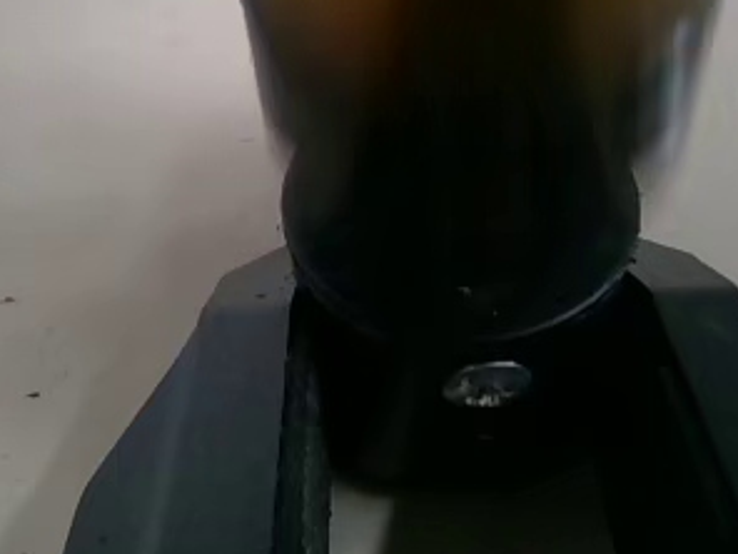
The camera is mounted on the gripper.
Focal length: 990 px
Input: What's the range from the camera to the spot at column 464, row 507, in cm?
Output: 9.5 cm.
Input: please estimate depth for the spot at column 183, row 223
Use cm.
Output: 11.8 cm.
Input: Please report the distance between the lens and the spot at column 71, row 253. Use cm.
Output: 11.6 cm.
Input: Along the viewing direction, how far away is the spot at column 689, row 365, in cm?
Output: 7.1 cm.
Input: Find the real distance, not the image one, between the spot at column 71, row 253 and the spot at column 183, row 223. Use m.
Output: 0.014 m.
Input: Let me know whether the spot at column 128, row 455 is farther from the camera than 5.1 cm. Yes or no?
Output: Yes.
